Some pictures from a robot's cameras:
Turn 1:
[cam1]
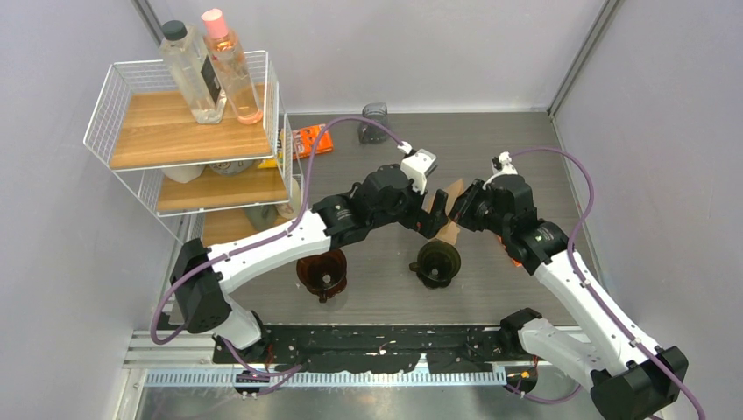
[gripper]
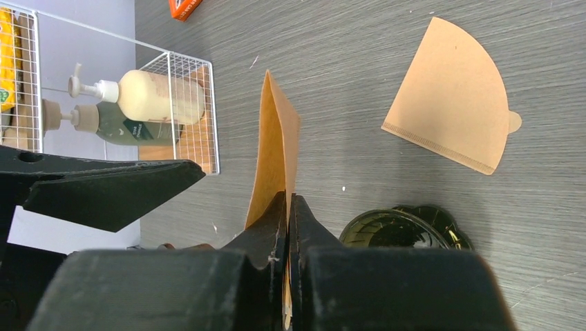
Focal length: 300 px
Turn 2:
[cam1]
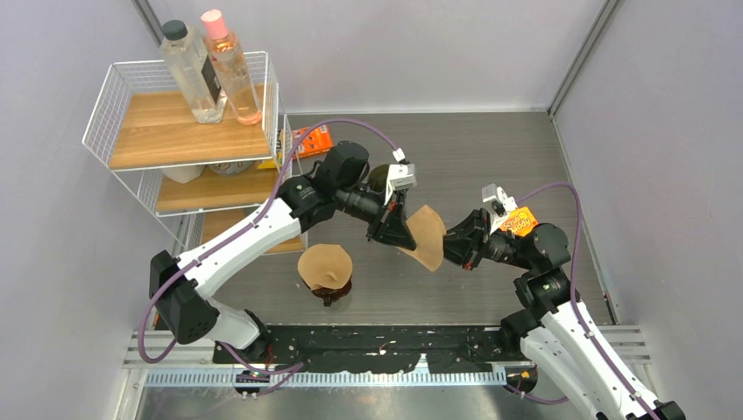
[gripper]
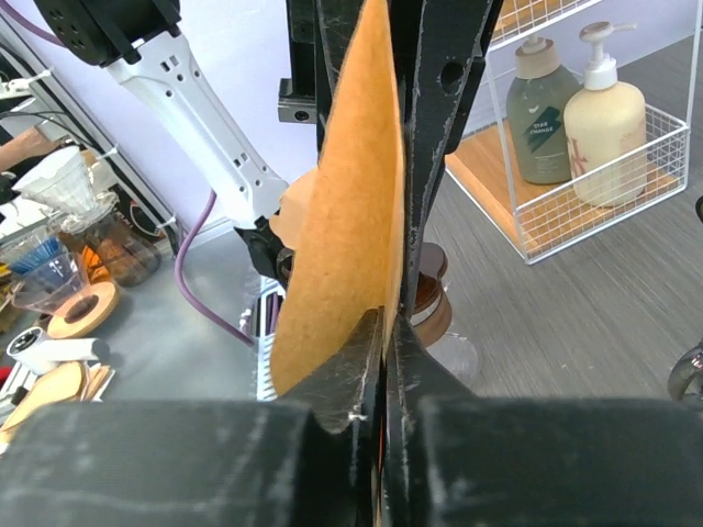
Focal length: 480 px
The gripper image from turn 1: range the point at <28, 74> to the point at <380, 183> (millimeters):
416
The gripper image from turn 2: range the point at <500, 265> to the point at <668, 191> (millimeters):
204
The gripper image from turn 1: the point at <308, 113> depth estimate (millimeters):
394
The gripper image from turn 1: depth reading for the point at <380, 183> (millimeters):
333
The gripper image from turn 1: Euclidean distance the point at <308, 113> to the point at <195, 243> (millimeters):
357
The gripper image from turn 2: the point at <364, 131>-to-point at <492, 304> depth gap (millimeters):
395
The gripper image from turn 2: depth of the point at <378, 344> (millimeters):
111
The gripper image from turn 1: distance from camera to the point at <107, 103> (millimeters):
476
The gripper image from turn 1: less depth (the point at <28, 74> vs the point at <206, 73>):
point at <28, 74>
